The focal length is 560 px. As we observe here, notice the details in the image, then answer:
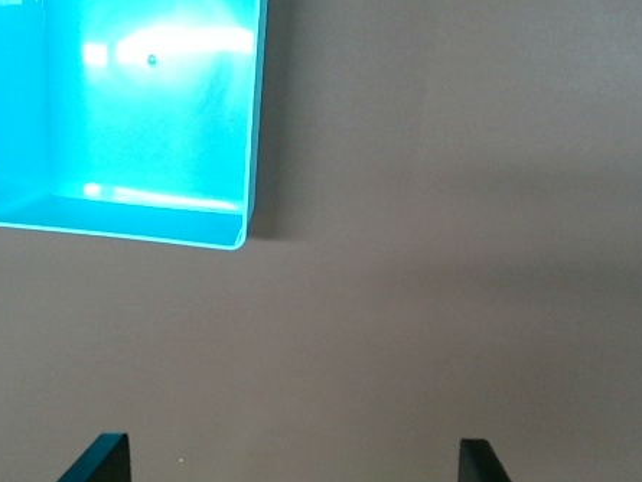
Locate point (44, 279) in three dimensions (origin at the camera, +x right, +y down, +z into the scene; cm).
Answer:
(-30.9, 4.3, 62.5)

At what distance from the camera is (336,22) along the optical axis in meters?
0.548

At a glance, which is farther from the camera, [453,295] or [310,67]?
[453,295]

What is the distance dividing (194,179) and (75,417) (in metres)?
0.328

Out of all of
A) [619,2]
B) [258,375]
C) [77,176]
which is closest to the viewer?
[619,2]

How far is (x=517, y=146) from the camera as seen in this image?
0.569 m

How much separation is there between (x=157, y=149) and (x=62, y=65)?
123 mm

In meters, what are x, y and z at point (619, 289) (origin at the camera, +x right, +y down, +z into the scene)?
(0.326, 0.053, 0.601)

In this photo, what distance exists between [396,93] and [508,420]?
1.296 feet

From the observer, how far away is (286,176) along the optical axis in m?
0.587

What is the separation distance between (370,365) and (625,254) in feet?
0.993

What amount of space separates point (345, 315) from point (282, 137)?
204mm

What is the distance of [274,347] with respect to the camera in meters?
0.633

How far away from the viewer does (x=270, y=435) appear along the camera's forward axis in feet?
2.168

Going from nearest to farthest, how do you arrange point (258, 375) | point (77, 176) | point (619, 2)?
1. point (619, 2)
2. point (77, 176)
3. point (258, 375)

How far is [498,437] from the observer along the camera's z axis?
0.650m

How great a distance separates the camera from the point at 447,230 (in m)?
0.593

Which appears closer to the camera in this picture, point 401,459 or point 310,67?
point 310,67

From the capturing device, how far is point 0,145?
0.524m

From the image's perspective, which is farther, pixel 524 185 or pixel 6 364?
pixel 6 364

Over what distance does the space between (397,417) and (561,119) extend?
37.4 cm

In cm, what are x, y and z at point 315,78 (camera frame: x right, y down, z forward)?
(-0.6, -16.1, 56.2)

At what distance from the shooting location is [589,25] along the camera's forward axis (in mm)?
539
